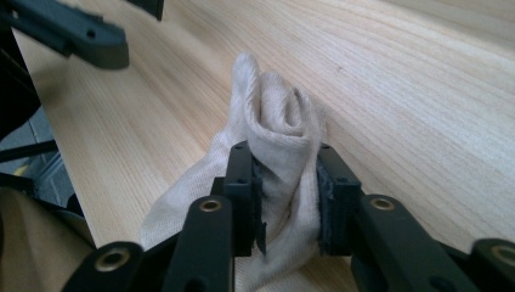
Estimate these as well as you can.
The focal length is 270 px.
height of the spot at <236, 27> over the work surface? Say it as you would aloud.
zero centimetres
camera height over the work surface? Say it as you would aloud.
eleven centimetres
